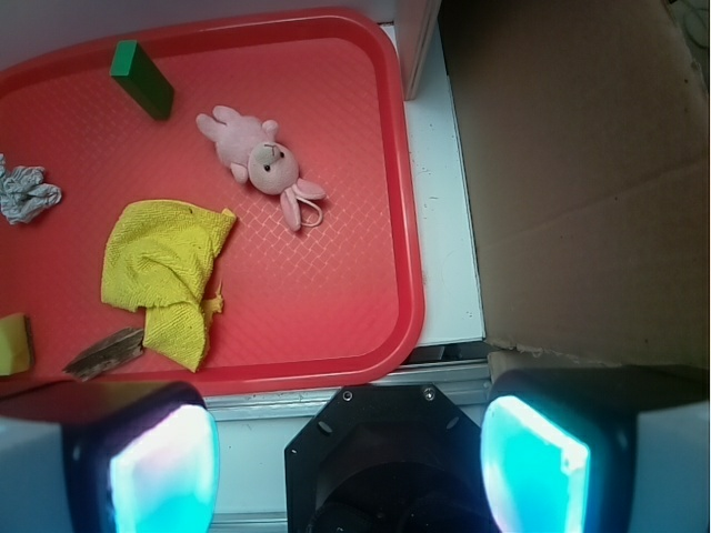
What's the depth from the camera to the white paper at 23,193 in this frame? Around 0.277 meters.
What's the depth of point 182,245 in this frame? Around 0.285 meters.
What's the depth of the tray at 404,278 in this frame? Around 0.291 meters.
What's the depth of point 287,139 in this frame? Around 0.306 meters.
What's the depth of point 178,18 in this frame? Around 0.306 meters.
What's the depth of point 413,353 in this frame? Around 0.299 meters.
